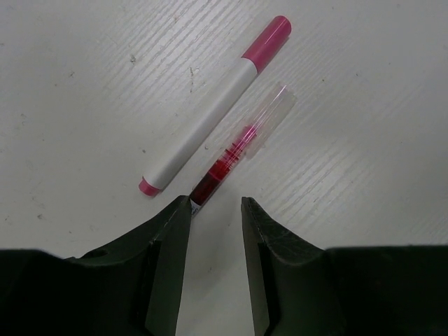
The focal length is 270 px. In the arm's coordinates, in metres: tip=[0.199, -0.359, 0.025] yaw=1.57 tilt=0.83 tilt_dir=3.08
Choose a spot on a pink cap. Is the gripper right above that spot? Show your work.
Pink cap: at (269, 43)
Going straight down, the gripper lands at: (214, 198)
Error right in the image: about 0.030 m
Error up in the image: about 0.085 m
Image right, in the arm's axes = (cos(yaw), sin(yaw)) = (cos(1.57), sin(1.57)) = (0.001, 1.000)
Image up, in the arm's axes = (-sin(yaw), cos(yaw)) = (-1.000, 0.001)
Move = error right * image right + error up * image up = 0.030 * (0.001, 1.000) + 0.085 * (-1.000, 0.001) = (-0.085, 0.030) m
Target = tip + move = (0.199, -0.359) + (-0.085, 0.030) = (0.114, -0.329) m
Distance to move = sqrt((-0.085)^2 + 0.030^2) = 0.090 m
Lined up (within 0.02 m)? 0.090 >= 0.02, so no
